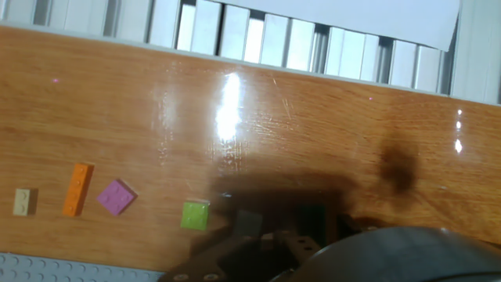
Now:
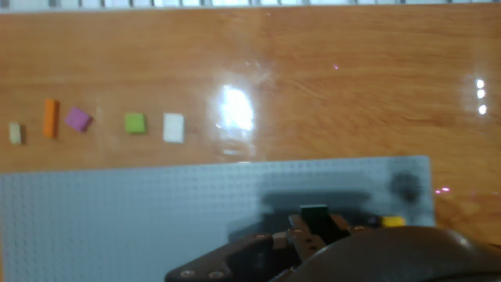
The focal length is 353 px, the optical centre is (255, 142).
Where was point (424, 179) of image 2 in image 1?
out of view
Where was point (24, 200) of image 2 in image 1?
out of view
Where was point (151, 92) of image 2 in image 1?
[221, 174]
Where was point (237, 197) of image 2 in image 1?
out of view
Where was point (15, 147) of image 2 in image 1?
[17, 219]
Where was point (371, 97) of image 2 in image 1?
out of view
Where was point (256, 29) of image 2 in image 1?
[372, 116]
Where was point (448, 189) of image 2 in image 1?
out of view
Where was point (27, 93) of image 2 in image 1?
[49, 145]
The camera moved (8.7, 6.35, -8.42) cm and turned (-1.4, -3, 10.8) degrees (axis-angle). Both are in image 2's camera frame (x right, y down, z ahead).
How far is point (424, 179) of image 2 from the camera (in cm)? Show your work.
Match in image 1: out of view, so can't triangulate
Depth ≈ 32.1 cm
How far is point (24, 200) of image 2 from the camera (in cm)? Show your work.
Match in image 1: out of view, so can't triangulate
Depth ≈ 31.2 cm
